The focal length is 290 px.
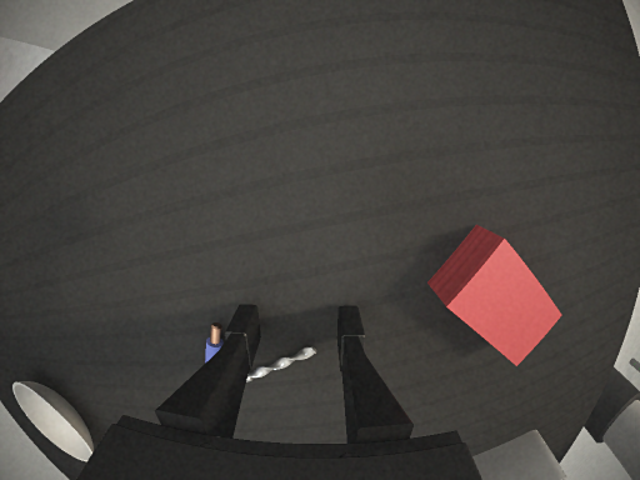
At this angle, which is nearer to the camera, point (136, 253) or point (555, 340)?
point (136, 253)

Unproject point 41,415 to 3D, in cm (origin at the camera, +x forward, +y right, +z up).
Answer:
(16.0, -28.6, -18.1)

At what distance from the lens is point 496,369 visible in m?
0.150

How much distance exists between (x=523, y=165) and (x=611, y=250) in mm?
112

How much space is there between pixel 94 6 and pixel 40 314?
58.9cm

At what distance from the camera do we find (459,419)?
0.533 ft

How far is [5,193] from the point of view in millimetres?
113

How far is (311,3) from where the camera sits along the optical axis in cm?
9.5

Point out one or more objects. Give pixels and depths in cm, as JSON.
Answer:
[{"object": "plug", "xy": [214, 341], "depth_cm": 13.1}, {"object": "block", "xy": [495, 294], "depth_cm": 10.7}, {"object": "bowl", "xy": [53, 419], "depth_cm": 16.8}]

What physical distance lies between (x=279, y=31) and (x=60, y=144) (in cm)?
12.9

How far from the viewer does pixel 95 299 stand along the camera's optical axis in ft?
0.438

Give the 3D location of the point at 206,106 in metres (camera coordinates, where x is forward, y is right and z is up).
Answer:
(0.108, -0.048, 0.056)

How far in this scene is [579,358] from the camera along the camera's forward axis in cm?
15.4

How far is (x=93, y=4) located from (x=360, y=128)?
641 mm

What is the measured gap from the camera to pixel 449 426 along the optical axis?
0.165m

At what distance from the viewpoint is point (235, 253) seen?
0.413 ft
